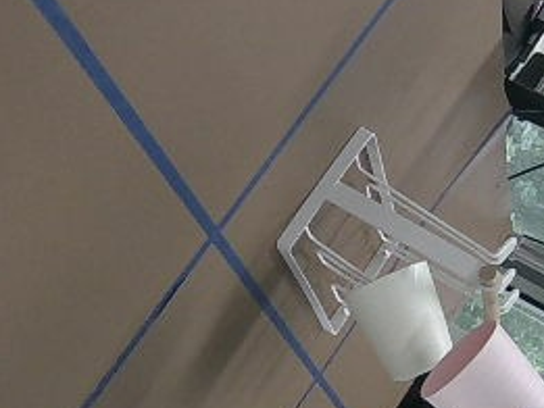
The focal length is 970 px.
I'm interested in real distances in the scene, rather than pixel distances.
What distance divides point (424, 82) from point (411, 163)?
0.102 metres

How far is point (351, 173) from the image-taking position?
0.863 metres

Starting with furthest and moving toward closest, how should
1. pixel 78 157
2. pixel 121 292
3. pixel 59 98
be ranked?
pixel 121 292 → pixel 78 157 → pixel 59 98

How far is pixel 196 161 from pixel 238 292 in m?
0.178

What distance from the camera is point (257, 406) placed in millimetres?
954

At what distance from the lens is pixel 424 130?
976mm

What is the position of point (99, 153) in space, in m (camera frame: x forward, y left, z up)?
(0.563, 0.098, 0.029)

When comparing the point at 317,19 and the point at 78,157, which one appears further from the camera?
the point at 317,19

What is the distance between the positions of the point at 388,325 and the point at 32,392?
0.940 ft

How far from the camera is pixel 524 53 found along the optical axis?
1305mm

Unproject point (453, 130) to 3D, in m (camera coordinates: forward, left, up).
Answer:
(1.047, -0.197, 0.081)

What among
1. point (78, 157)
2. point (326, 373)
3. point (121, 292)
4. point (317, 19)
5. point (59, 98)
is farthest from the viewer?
point (326, 373)

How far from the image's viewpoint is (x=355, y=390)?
1206 millimetres

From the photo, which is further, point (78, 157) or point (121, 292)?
point (121, 292)

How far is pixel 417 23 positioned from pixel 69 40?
1.367ft

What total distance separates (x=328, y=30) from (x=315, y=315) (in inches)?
13.62

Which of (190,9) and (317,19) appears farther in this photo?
(317,19)

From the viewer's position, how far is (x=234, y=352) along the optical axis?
0.847 metres

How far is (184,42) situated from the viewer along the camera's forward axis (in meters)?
0.580

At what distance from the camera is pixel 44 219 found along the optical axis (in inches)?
21.68

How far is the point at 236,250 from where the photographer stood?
760mm

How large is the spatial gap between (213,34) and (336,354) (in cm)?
56.6

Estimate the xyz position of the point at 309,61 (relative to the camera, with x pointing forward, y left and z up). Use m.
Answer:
(0.716, -0.028, 0.105)
